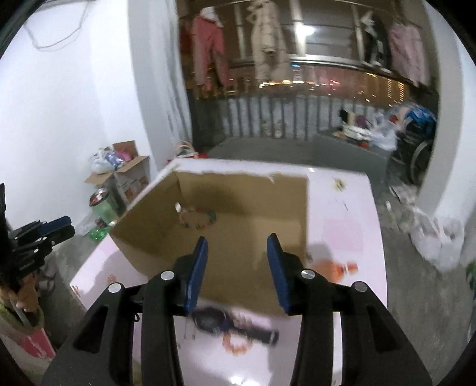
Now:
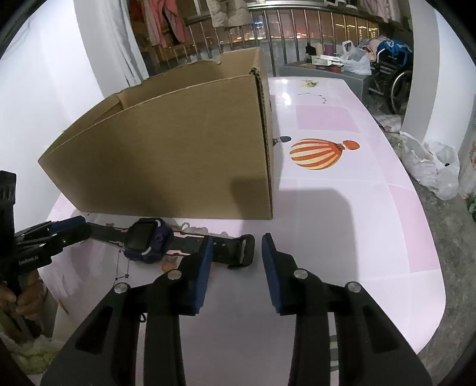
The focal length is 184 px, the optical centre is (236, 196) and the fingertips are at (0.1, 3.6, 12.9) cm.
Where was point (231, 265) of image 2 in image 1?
[264, 340]
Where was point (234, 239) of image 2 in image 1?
[267, 328]
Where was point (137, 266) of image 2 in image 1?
[200, 332]
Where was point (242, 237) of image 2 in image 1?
[273, 330]
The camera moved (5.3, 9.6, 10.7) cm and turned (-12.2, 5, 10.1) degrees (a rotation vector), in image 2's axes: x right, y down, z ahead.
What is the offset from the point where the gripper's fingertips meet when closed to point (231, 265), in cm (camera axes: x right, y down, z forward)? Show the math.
Same point in image 1: (264, 340)
Lens distortion: too large to triangulate
Estimated depth ≈ 12.5 cm
Right of the camera ≈ -0.4 cm
Down from the camera ≈ 4.9 cm
Offset = (right, down, depth) − fingertips = (-0.4, 4.9, 12.5) − (0.1, 3.6, 12.9) = (-0.5, 1.3, -0.4) cm
Would closing now pinch that exact spot? maybe
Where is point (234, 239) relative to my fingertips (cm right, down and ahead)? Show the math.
Same point in image 1: (267, 328)
Lens distortion: too large to triangulate
Estimated depth ≈ 13.5 cm
Right of the camera = (x − centre x) × depth / focal length = (234 − 236) × 13.5 / 184 = -0.1 cm
Down from the camera = (y − centre y) × depth / focal length = (239 − 196) × 13.5 / 184 = 3.2 cm
Offset = (right, down, depth) − fingertips = (-0.1, 3.2, 13.5) − (0.1, 3.6, 12.9) = (-0.2, -0.4, 0.6) cm
Would closing now pinch that exact spot? maybe
